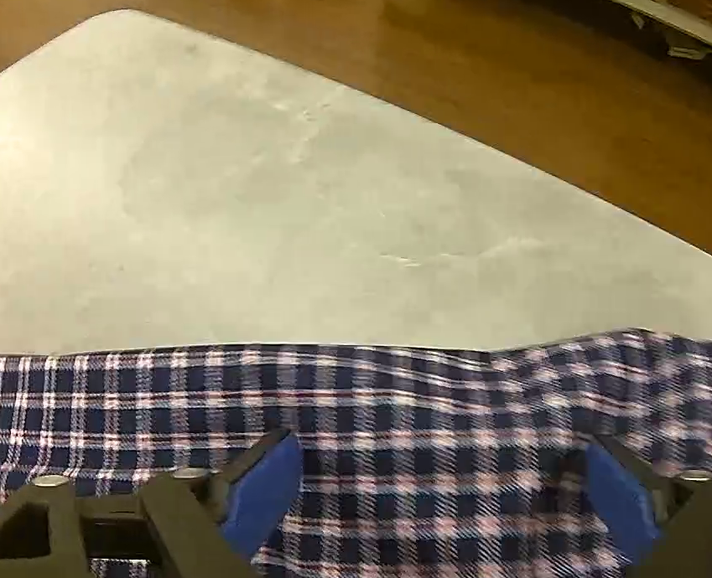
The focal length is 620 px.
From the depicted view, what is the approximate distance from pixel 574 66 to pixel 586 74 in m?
0.034

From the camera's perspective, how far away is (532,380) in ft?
0.538

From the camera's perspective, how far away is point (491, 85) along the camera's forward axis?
1.107 metres

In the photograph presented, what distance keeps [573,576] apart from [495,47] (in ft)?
3.997

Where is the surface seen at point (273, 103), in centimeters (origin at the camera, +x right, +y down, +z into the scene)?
(-4.0, -8.7, 28.6)

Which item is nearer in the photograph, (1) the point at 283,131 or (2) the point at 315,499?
(2) the point at 315,499

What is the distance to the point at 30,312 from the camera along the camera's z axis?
8.36 inches

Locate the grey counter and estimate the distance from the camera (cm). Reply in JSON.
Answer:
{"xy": [251, 171], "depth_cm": 25.7}

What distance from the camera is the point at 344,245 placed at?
23.2 cm

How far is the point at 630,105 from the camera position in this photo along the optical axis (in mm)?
1085

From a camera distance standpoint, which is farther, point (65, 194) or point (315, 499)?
point (65, 194)

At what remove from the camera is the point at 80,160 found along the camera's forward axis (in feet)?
0.868

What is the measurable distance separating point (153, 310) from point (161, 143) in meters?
0.093

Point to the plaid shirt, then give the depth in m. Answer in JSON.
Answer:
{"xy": [435, 454], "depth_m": 0.150}

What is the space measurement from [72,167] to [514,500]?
0.755 feet

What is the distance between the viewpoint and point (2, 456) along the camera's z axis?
15.5 cm

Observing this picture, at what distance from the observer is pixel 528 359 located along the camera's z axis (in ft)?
0.566

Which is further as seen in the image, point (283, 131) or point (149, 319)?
point (283, 131)

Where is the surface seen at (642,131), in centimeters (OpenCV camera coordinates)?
(51.7, -29.2, 104.2)
